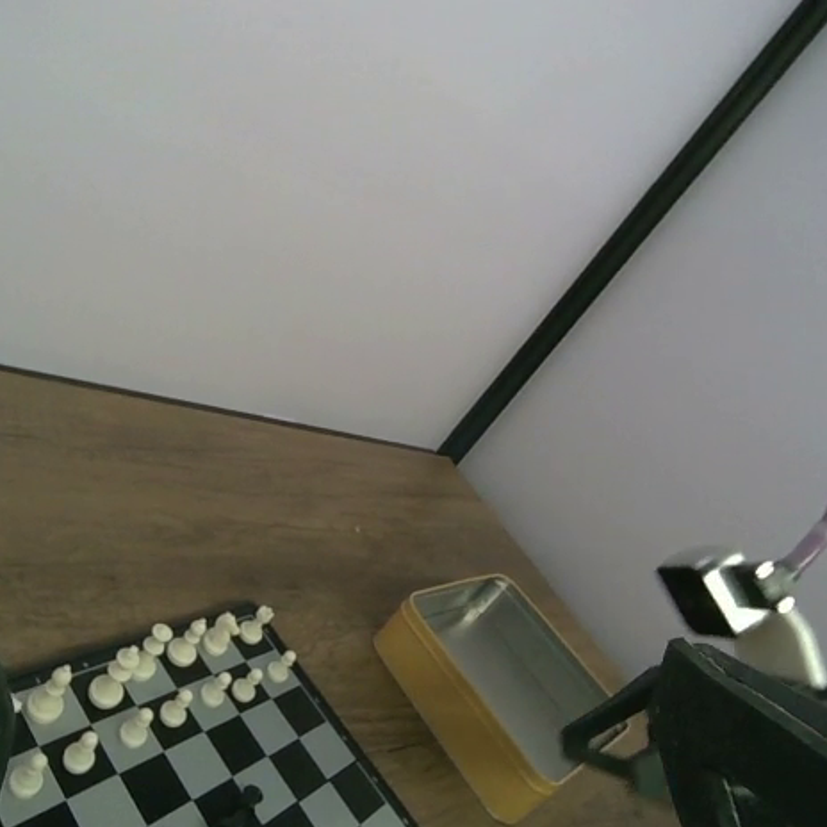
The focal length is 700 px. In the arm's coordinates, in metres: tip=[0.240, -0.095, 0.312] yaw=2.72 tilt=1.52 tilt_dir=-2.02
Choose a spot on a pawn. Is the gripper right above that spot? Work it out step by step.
Pawn: pixel (81, 753)
Going straight down, the gripper lands: below the image
Gap right in the image: about 0.014 m
Gap up in the image: about 0.173 m
Image right, in the arm's axes = (cos(yaw), sin(yaw)) = (cos(2.72), sin(2.72)) = (-0.912, 0.409)
Image up, in the arm's axes = (-sin(yaw), cos(yaw)) = (-0.409, -0.912)
Move = gap right * image right + gap up * image up = 0.014 * (-0.912, 0.409) + 0.173 * (-0.409, -0.912) = (-0.084, -0.152) m
New position = tip + move = (0.240, -0.095) + (-0.084, -0.152) = (0.156, -0.247) m
Distance to move = sqrt((-0.084)^2 + (-0.152)^2) = 0.174 m
Lined up (within 0.02 m)? 0.174 >= 0.02, so no
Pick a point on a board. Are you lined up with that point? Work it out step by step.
Board: pixel (282, 744)
Going straight down, the gripper lands: below the image
Gap right in the image: about 0.137 m
Gap up in the image: about 0.235 m
Image right, in the arm's axes = (cos(yaw), sin(yaw)) = (cos(2.72), sin(2.72)) = (-0.912, 0.409)
Image up, in the arm's axes = (-sin(yaw), cos(yaw)) = (-0.409, -0.912)
Move = gap right * image right + gap up * image up = 0.137 * (-0.912, 0.409) + 0.235 * (-0.409, -0.912) = (-0.221, -0.158) m
New position = tip + move = (0.240, -0.095) + (-0.221, -0.158) = (0.019, -0.253) m
Distance to move = sqrt((-0.221)^2 + (-0.158)^2) = 0.272 m
Lined up (within 0.02 m)? 0.272 >= 0.02, so no
